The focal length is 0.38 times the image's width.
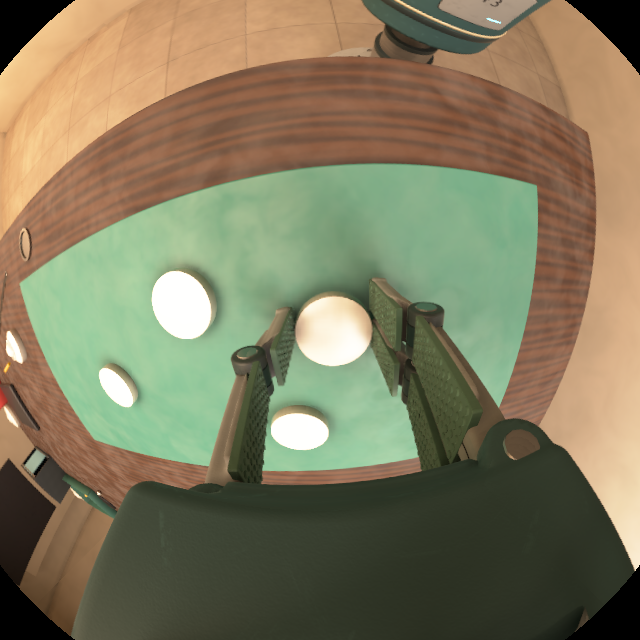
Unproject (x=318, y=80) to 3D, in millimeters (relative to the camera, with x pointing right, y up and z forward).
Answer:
(-1, 189, 125)

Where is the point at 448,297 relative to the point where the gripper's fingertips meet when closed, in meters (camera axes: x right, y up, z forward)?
(0.101, 0.027, 0.014)

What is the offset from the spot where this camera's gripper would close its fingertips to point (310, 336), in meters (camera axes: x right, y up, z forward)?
(-0.017, -0.005, 0.011)

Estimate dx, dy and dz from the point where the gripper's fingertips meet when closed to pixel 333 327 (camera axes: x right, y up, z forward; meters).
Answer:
(0.000, 0.002, 0.008)

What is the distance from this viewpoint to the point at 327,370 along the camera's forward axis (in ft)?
0.713

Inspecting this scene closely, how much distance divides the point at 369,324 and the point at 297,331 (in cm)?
5.6

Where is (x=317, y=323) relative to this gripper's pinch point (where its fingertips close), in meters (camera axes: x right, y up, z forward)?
(-0.012, 0.005, 0.007)

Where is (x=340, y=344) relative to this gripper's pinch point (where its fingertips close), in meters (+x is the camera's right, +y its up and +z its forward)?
(0.006, -0.012, 0.014)

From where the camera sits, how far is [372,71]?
120mm

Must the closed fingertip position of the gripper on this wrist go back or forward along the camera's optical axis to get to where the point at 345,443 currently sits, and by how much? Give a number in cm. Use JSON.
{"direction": "forward", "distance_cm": 8.5}

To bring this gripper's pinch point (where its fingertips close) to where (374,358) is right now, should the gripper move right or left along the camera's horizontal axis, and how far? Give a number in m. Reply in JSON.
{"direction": "right", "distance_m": 0.039}

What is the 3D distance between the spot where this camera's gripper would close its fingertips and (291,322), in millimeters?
32

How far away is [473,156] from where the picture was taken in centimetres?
14.6

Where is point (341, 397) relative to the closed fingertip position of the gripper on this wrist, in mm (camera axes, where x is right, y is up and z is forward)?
(11, -69, 55)

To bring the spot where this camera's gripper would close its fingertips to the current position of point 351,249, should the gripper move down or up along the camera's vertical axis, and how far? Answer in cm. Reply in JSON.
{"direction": "up", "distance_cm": 6.0}

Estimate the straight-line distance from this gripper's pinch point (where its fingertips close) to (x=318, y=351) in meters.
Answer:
0.027

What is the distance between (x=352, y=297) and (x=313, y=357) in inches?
2.27

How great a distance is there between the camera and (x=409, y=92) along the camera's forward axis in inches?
4.99

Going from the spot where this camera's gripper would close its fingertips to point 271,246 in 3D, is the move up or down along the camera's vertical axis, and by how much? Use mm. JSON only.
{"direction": "up", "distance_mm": 62}

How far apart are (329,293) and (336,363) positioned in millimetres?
59
